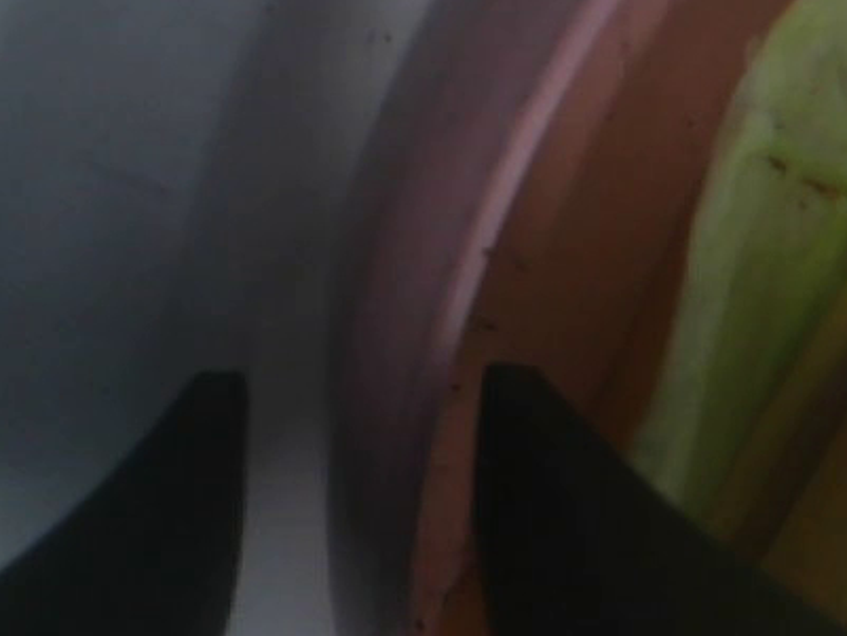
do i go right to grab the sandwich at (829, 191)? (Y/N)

Y

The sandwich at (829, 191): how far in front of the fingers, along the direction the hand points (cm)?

2.6

